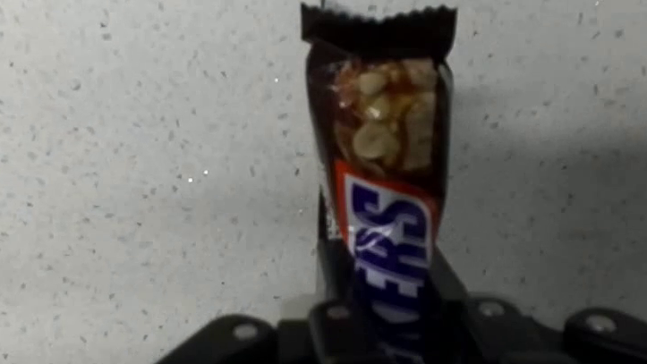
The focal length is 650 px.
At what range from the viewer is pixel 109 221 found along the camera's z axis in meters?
0.27

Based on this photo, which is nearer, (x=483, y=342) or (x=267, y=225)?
(x=483, y=342)

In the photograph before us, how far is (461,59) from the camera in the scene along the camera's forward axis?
0.815 ft

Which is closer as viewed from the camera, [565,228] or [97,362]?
[565,228]

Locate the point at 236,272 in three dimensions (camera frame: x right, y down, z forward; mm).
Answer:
(-37, 38, 272)

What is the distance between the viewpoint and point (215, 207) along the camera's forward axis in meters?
0.27

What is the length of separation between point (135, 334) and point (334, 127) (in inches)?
7.15

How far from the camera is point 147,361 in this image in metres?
0.28

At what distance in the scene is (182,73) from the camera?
0.826ft

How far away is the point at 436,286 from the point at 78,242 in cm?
18.0

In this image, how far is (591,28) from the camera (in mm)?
245

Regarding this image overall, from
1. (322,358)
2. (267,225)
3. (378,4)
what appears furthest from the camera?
(267,225)

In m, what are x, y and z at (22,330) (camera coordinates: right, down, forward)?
(-0.136, 0.067, 0.282)

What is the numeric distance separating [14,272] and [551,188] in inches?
8.89

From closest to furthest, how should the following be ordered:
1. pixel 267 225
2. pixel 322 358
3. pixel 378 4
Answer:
1. pixel 322 358
2. pixel 378 4
3. pixel 267 225

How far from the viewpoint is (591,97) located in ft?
0.82

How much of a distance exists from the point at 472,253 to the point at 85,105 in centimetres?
16.6

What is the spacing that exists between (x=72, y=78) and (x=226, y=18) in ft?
0.22

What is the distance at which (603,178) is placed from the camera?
259mm

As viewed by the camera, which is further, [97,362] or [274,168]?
[97,362]

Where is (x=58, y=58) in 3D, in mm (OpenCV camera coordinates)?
(-104, -49, 251)

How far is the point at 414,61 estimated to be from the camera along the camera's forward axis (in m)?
0.14
